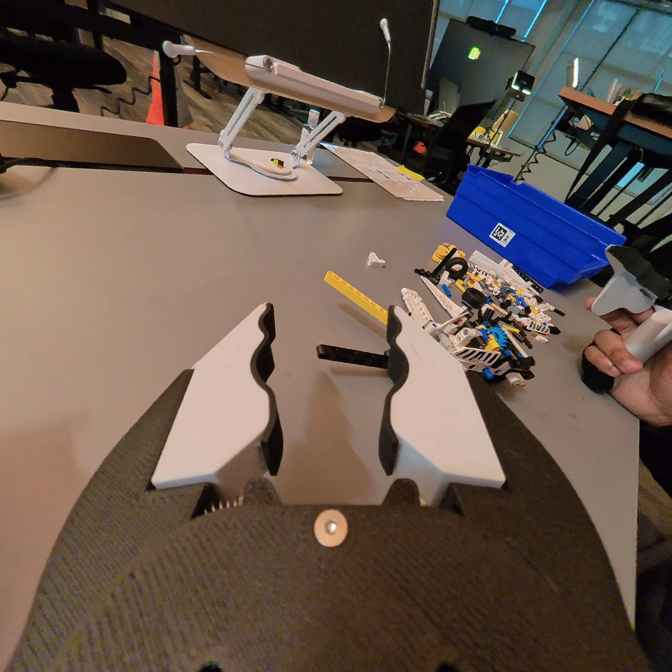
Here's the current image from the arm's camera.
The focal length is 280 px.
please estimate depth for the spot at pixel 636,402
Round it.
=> Around 31cm
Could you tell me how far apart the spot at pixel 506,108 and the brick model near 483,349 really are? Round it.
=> Around 583cm
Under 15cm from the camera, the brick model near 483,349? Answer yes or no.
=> No
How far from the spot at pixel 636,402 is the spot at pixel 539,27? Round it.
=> Around 765cm
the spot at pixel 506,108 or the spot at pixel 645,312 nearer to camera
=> The spot at pixel 645,312
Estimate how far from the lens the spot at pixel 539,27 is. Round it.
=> Around 481cm
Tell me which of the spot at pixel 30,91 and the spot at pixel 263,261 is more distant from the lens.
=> The spot at pixel 30,91
